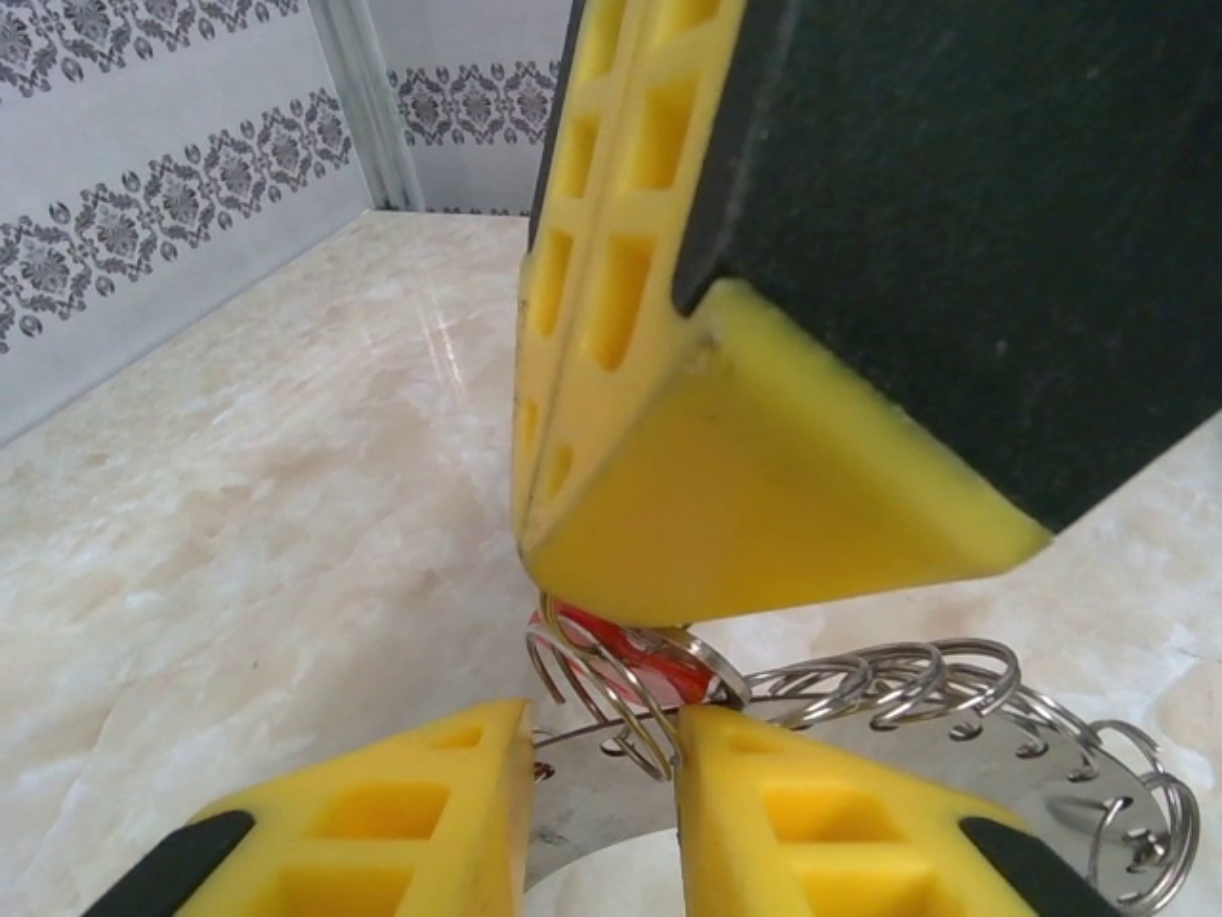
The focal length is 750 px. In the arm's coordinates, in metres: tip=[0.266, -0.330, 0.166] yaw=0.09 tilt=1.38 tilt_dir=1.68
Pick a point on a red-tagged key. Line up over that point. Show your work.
Red-tagged key: at (640, 663)
Spot straight below the gripper: (604, 739)
Offset right in the picture ~ 0.006 m
Offset up in the picture ~ 0.010 m
Picture right, in the arm's axes = (cos(yaw), sin(yaw)) = (cos(0.09), sin(0.09)) = (0.996, 0.090)
Picture up, in the arm's axes = (-sin(yaw), cos(yaw)) = (-0.090, 0.996)
Move = offset right * picture right + offset up * picture up = 0.006 * (0.996, 0.090) + 0.010 * (-0.090, 0.996) = (0.005, 0.011) m
New position = tip + move = (0.266, -0.330) + (0.005, 0.011) = (0.271, -0.319) m
Length of the move = sqrt(0.005**2 + 0.011**2) = 0.012 m
Already lined up (within 0.02 m)? 0.012 < 0.02, so yes
